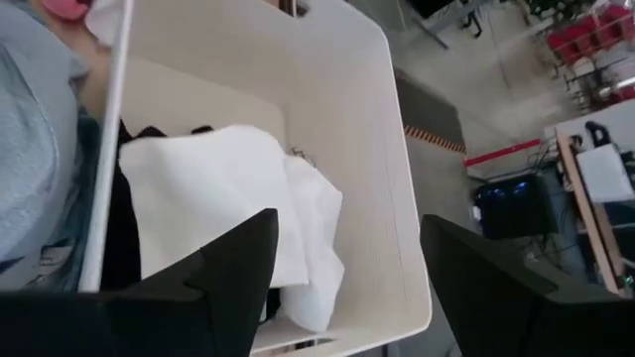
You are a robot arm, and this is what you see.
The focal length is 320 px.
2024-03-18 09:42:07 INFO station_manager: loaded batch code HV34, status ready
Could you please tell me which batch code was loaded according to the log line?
HV34
can u tell if the point at <214, 188> is left or right of gripper
Use a full sentence.
Relative to my fingers, the point at <214, 188> is on my left.
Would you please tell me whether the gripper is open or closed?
It is open.
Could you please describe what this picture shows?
A view from above, past two dark gripper fingers, of a white bin holding white and black cloth-like items, with bluish-grey fabric to the left and a cluttered room in the background.
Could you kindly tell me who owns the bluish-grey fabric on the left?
I'm sorry, but the photo can't tell me who owns it.
Along the approach axis, how far is the white rectangular plastic tub at <358, 109> ahead of the jaws in centimetres? Use a full sentence.
Moving straight along its axis, the tool tip reaches the level of the white rectangular plastic tub at <358, 109> after 34.8 cm.
